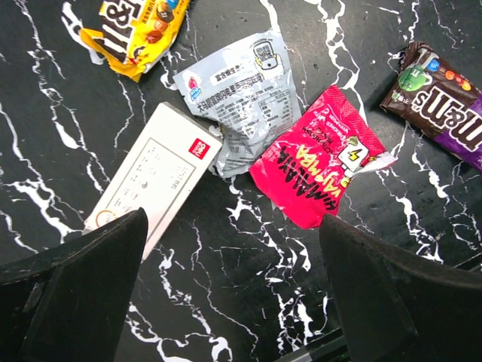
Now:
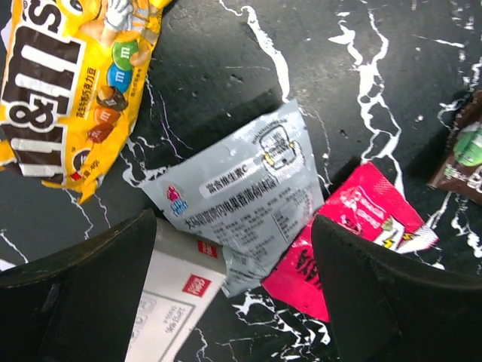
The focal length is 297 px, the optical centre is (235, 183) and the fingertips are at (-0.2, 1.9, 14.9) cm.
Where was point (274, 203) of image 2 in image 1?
[260, 94]
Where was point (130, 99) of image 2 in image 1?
[175, 16]
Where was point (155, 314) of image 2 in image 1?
[165, 167]
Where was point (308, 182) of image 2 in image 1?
[287, 88]
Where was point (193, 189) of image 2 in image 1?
[206, 79]
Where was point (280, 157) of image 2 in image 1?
[266, 62]
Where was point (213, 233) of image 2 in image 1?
[216, 113]
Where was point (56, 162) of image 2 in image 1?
[124, 47]
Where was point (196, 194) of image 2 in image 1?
[207, 83]
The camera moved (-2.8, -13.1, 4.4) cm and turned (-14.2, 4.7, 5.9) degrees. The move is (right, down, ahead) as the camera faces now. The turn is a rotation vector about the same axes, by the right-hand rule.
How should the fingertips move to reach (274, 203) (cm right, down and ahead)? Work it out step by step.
Same point in image 1: (260, 94)
Lens distortion: small
Without the rotation = (260, 94) rotated by (14.2, -4.7, -5.9) degrees = (223, 5)
Shift in y = 5 - 203 = -198 px
Pixels from centre = 5 - 183 = -178 px
Depth = (focal length * move down - pixels from centre * move ahead) / shift = (297 * (-13.1) - (-178) * 4.4) / (-198) = (-3890.7 - (-783.2)) / (-198) = -3107.5 / (-198) = 15.7 cm
Right of the camera = (x - centre x) * depth / focal length = (274 - 235) * 15.7 / 297 = 2.1 cm
Down from the camera = (y - centre y) * depth / focal length = (203 - 183) * 15.7 / 297 = 1.1 cm
Offset = (right, down, depth) - fingertips = (2.1, 1.1, 15.7) - (-0.2, 1.9, 14.9) = (2.3, -0.8, 0.8) cm
Is that point where the fingertips would close? maybe
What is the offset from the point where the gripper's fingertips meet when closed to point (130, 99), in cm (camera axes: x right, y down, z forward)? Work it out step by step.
Same point in image 1: (175, 16)
Lens distortion: small
Without the rotation = (175, 16) rotated by (14.2, -4.7, -5.9) degrees = (109, -95)
Shift in y = -95 - 99 = -194 px
Pixels from centre = -95 - 183 = -278 px
Depth = (focal length * move down - pixels from centre * move ahead) / shift = (297 * (-13.1) - (-278) * 4.4) / (-194) = (-3890.7 - (-1223.2)) / (-194) = -2667.5 / (-194) = 13.8 cm
Right of the camera = (x - centre x) * depth / focal length = (130 - 235) * 13.8 / 297 = -4.9 cm
Down from the camera = (y - centre y) * depth / focal length = (99 - 183) * 13.8 / 297 = -3.9 cm
Offset = (right, down, depth) - fingertips = (-4.9, -3.9, 13.8) - (-0.2, 1.9, 14.9) = (-4.7, -5.8, -1.1) cm
Is that point where the fingertips would close? no
